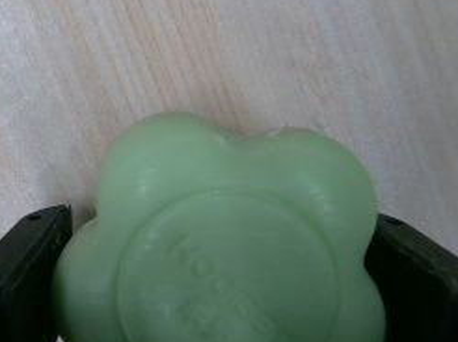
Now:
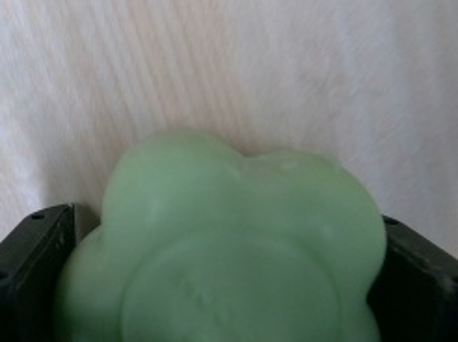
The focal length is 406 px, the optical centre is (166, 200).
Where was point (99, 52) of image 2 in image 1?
[102, 54]
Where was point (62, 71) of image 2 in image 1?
[68, 73]
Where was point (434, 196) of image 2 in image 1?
[437, 174]
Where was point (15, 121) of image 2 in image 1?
[25, 123]
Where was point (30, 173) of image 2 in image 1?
[39, 174]
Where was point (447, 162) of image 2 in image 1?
[445, 139]
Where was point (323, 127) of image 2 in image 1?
[317, 111]
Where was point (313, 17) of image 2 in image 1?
[296, 10]
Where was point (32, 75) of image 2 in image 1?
[41, 79]
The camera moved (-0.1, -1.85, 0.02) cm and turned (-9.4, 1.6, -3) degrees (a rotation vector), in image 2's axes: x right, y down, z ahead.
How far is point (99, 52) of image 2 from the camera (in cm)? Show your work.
Same point in image 1: (102, 54)
Lens distortion: small
Corrected for the turn = (102, 54) rotated by (9.4, -1.6, 3) degrees = (95, -31)
Disparity in y = -31 − 52 = -83 px
Pixels from centre = -31 − 200 = -231 px
Depth = (focal length × move down − pixels from centre × move ahead) / disparity = (406 × (-1.85) − (-231) × 0.02) / (-83) = (-751.1 − (-4.62)) / (-83) = -746.48 / (-83) = 9.0 cm
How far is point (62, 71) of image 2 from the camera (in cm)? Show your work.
Same point in image 1: (68, 73)
Lens distortion: small
Corrected for the turn = (68, 73) rotated by (9.4, -1.6, 3) degrees = (58, -12)
Disparity in y = -12 − 71 = -83 px
Pixels from centre = -12 − 200 = -212 px
Depth = (focal length × move down − pixels from centre × move ahead) / disparity = (406 × (-1.85) − (-212) × 0.02) / (-83) = (-751.1 − (-4.24)) / (-83) = -746.86 / (-83) = 9.0 cm
